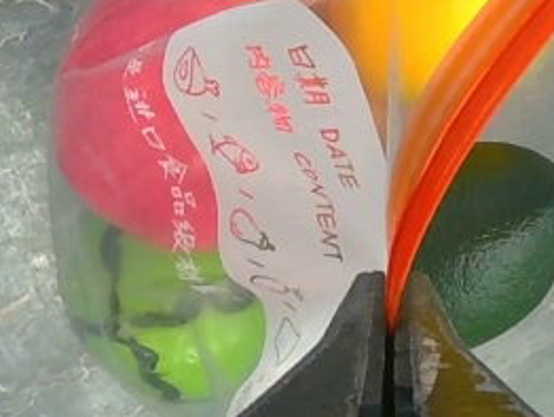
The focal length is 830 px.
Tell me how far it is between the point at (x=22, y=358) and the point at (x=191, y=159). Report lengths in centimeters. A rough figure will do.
My estimate is 18 cm.
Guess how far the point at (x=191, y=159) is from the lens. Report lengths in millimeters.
I'd say 213 mm.
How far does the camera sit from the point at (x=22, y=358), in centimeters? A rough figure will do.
About 36 cm.
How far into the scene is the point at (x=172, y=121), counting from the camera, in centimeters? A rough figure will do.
About 22 cm from the camera.
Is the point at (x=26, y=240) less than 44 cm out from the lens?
yes
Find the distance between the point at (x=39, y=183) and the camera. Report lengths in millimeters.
Depth: 343 mm.
